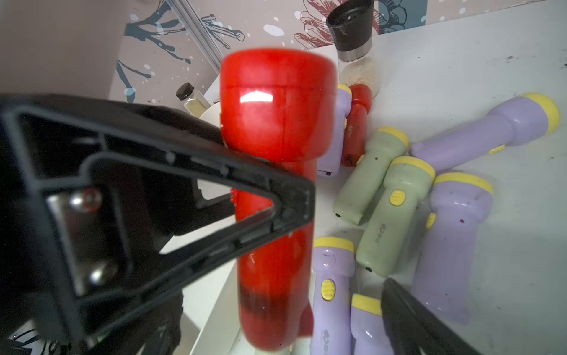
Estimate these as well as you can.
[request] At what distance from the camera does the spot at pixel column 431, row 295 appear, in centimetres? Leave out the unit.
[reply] 16.4
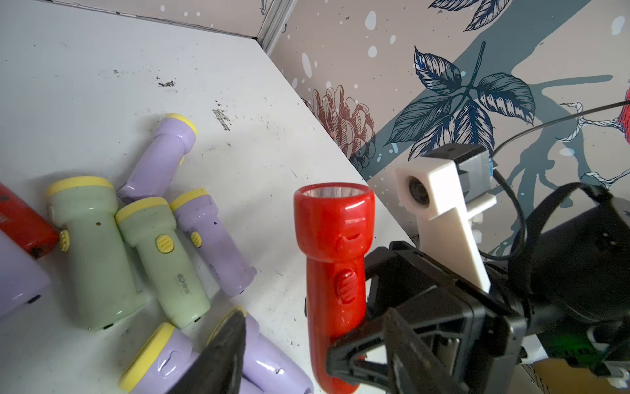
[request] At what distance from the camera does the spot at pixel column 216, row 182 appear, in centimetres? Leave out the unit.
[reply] 32.6
